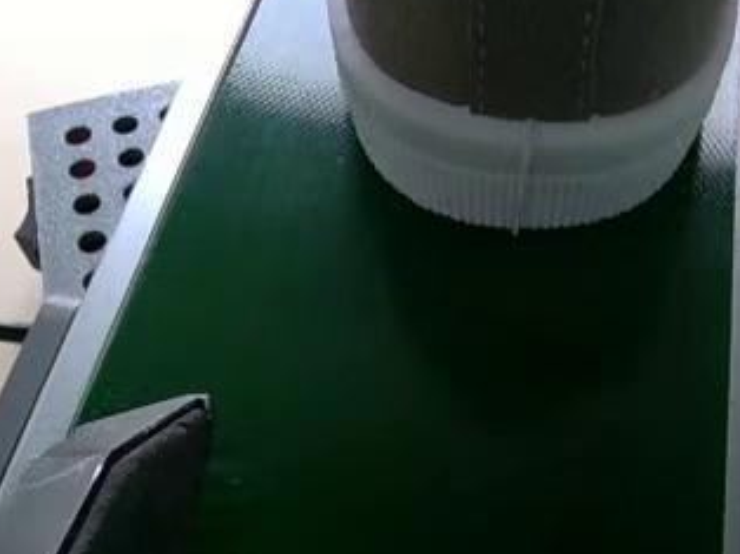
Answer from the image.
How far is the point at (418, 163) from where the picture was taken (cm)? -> 12.8
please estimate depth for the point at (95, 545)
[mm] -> 70
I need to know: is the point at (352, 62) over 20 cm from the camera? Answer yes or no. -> No
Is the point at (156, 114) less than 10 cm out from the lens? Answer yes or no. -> No
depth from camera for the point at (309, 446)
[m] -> 0.114
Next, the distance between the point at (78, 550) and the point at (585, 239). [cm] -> 8.4
